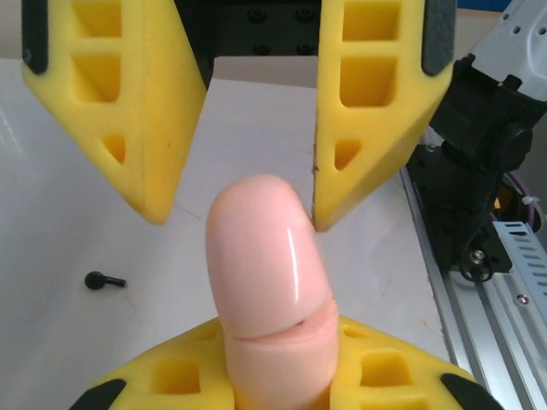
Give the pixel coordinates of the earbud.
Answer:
[104,279]

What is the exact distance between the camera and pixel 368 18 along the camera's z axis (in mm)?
73

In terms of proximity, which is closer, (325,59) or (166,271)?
(325,59)

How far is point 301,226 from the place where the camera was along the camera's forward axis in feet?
0.21

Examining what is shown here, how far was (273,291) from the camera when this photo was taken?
55 mm

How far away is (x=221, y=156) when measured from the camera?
1.475 feet

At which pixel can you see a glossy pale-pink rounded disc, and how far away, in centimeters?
(263,260), 5.7 centimeters

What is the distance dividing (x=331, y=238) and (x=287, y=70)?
1.259 feet

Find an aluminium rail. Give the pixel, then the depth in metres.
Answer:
[500, 288], 0.334 metres

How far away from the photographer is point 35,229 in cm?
35.0

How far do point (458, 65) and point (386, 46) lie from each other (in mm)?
299

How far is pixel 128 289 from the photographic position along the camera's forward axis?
12.15 inches

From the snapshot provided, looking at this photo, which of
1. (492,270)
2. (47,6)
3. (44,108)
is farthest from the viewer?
(44,108)

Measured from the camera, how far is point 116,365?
26.3cm

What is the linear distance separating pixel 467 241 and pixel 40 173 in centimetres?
45.8

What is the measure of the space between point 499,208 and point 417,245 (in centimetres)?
13.0

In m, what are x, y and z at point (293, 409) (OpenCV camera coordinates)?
(0.003, 0.033, 0.059)

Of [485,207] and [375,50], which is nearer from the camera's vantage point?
[375,50]

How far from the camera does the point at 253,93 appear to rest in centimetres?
57.2

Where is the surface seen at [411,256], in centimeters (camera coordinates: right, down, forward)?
(13.5, 5.0, 35.5)
